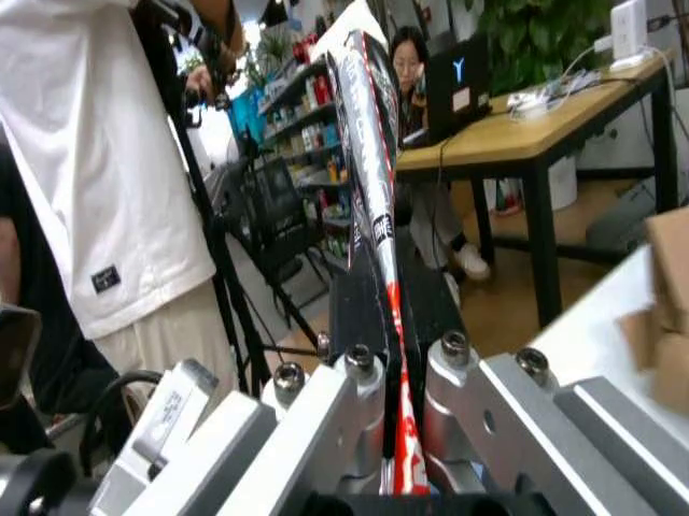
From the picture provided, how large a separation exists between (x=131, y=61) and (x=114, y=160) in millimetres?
149

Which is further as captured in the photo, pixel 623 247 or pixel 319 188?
pixel 319 188

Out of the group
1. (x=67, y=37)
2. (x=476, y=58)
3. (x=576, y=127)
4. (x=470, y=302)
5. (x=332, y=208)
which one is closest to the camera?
(x=67, y=37)

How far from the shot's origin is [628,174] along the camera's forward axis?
7.395 ft

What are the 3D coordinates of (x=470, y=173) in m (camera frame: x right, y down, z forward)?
(0.421, -0.207, 1.136)

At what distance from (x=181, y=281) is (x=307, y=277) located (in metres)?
2.494

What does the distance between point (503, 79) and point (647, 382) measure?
2.315m

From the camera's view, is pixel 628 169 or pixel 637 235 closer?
pixel 637 235

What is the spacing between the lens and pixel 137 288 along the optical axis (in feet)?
2.139

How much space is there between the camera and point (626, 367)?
24.5 centimetres

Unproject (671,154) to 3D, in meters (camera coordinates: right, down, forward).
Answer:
(1.181, -0.279, 1.242)

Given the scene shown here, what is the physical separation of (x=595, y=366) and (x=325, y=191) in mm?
2705

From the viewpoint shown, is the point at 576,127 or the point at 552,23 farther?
the point at 552,23

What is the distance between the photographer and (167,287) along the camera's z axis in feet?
2.179

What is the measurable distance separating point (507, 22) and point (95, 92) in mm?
2241

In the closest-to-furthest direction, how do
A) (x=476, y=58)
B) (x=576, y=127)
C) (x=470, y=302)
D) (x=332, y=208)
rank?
(x=576, y=127) < (x=476, y=58) < (x=470, y=302) < (x=332, y=208)

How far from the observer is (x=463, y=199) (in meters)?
2.592

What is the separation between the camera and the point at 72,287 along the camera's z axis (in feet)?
2.123

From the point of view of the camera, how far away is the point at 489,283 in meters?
1.984

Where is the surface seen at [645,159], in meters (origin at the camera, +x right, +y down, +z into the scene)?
(1.878, -0.456, 2.139)

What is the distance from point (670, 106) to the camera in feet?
3.922

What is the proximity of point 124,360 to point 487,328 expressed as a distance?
1.521 meters

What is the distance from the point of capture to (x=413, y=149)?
1.510 m
